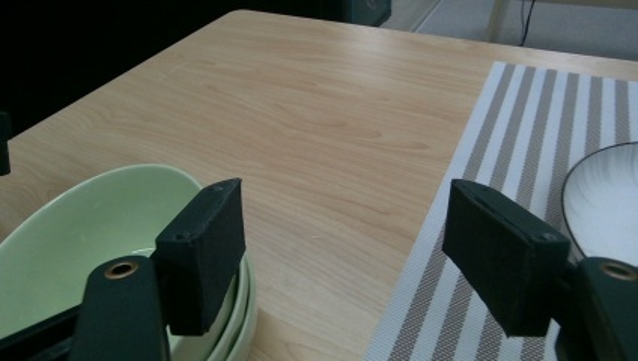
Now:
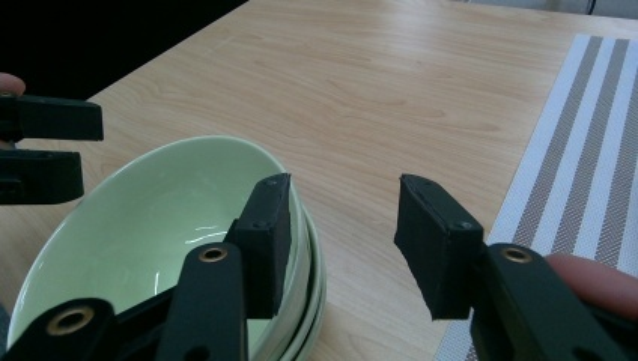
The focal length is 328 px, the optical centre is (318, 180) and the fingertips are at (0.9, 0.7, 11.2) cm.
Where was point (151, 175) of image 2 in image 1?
[88, 202]
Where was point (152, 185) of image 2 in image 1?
[90, 211]
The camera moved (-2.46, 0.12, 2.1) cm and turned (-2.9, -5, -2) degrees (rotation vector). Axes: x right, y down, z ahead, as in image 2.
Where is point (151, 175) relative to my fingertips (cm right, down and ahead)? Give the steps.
Same point in image 1: (88, 202)
Lens distortion: small
Without the rotation = (88, 202) rotated by (2.9, 5, 2) degrees = (128, 178)
Disparity in x = 128 - 151 = -23 px
Pixels from centre = 128 - 318 = -190 px
Depth = (focal length × move right - pixels from centre × move ahead) / disparity = (328 × (-2.46) - (-190) × 2.1) / (-23) = (-806.88 - (-399)) / (-23) = -407.88 / (-23) = 17.7 cm
Right of the camera = (x - centre x) × depth / focal length = (151 - 318) × 17.7 / 328 = -9.0 cm
Down from the camera = (y - centre y) × depth / focal length = (175 - 180) × 17.7 / 328 = -0.3 cm
From the fingertips = (right, down, depth) - fingertips = (-9.0, -0.3, 17.7) - (0.9, 0.7, 11.2) = (-9.9, -1.0, 6.5) cm
If I closed now, would that point be between the fingertips? no
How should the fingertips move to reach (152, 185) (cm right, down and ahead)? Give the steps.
Same point in image 1: (90, 211)
Lens distortion: small, but the point shifts too little to triangulate reliably
Depth ≈ 17.2 cm
Right of the camera = (x - centre x) × depth / focal length = (152 - 318) × 17.2 / 328 = -8.7 cm
Down from the camera = (y - centre y) × depth / focal length = (185 - 180) × 17.2 / 328 = 0.3 cm
From the fingertips = (right, down, depth) - fingertips = (-8.7, 0.3, 17.2) - (0.9, 0.7, 11.2) = (-9.6, -0.4, 6.0) cm
If I closed now, would that point be between the fingertips? no
